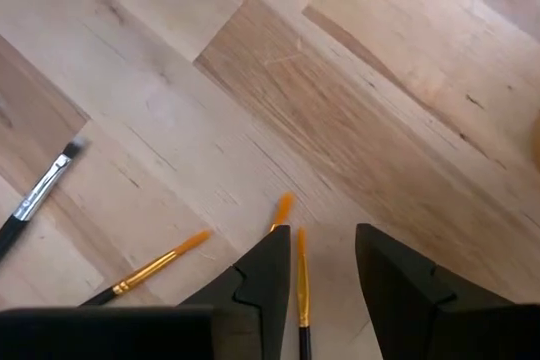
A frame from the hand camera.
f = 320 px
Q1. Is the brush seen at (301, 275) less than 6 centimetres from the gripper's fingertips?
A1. Yes.

